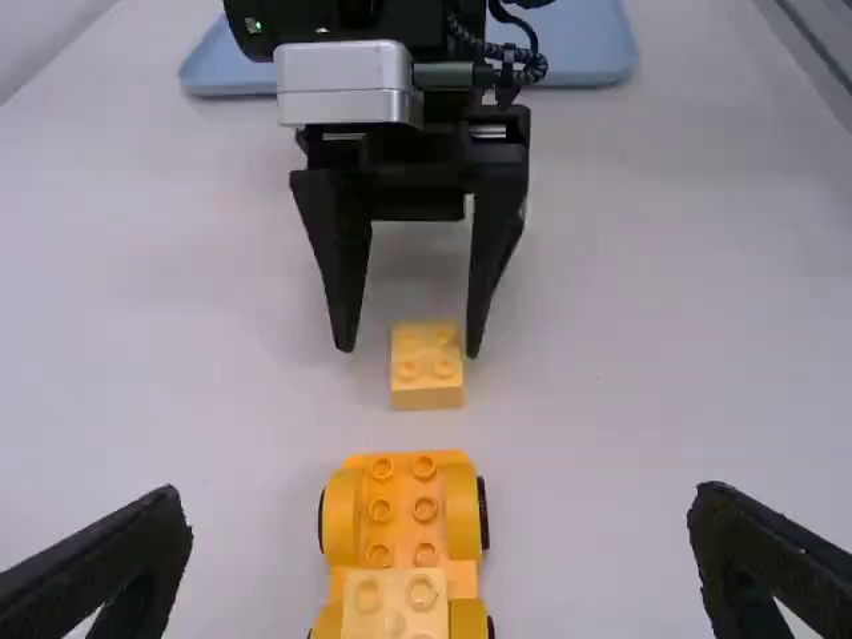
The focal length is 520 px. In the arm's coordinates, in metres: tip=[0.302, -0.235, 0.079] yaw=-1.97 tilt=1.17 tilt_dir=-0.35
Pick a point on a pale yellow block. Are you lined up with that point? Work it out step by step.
Pale yellow block: pixel (394, 606)
Where the gripper would land, going straight down: (474, 612)
Gap right in the picture: about -0.024 m
Gap up in the picture: about 0.001 m
Picture right, in the arm's axes = (cos(yaw), sin(yaw)) = (cos(-1.97), sin(-1.97)) = (-0.389, -0.921)
Picture up, in the arm's axes = (-sin(yaw), cos(yaw)) = (0.921, -0.389)
Move = gap right * picture right + gap up * picture up = -0.024 * (-0.389, -0.921) + 0.001 * (0.921, -0.389) = (0.010, 0.022) m
Goal = tip + move = (0.302, -0.235) + (0.010, 0.022) = (0.312, -0.213) m
Length of the move = sqrt(0.010^2 + 0.022^2) = 0.024 m
Lined up (within 0.02 m)? 0.024 >= 0.02, so no
